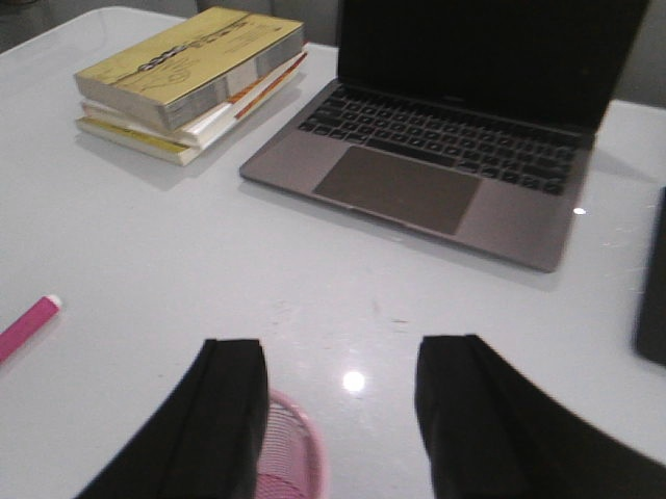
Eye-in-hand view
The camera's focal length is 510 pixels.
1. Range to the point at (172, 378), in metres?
0.353m
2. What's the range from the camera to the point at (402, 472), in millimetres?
304mm
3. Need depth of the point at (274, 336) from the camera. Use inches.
14.7in
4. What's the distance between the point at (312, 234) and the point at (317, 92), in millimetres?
251mm
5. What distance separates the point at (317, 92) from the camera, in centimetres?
62.9cm
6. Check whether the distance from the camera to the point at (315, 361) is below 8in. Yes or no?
No
